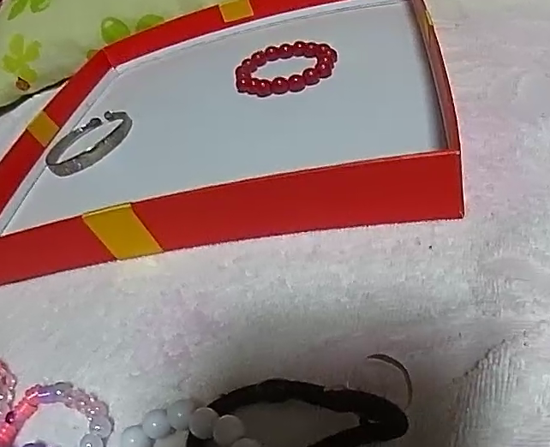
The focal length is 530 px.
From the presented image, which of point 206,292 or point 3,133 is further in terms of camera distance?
point 3,133

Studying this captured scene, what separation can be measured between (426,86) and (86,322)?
202 mm

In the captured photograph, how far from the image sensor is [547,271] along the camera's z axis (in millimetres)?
160

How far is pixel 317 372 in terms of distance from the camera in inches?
6.14

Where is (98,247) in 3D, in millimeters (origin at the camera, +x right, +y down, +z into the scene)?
(-78, 8, 226)

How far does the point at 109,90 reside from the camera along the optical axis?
0.409 meters

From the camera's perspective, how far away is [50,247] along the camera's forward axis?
0.230 metres

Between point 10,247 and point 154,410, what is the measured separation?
129 millimetres

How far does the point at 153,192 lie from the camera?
26.0 cm

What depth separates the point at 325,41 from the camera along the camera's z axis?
1.111 feet

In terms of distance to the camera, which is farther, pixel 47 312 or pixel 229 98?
pixel 229 98

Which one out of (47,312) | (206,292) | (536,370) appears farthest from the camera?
(47,312)

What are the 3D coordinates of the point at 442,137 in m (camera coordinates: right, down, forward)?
(0.074, -0.042, 0.227)

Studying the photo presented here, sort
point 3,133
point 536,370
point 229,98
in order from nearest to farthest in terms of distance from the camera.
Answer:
point 536,370, point 229,98, point 3,133

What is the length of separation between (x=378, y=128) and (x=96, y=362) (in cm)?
16.1

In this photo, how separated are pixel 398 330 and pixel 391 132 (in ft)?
0.365

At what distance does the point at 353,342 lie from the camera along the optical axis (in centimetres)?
16.1

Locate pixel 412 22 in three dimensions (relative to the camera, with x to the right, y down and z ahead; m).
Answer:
(0.091, -0.142, 0.335)

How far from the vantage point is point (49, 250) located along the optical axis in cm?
23.1

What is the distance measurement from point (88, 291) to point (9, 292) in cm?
6.3

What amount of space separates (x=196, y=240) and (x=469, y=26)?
0.243m

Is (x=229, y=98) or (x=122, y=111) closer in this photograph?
(x=229, y=98)

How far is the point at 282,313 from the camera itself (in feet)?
0.587
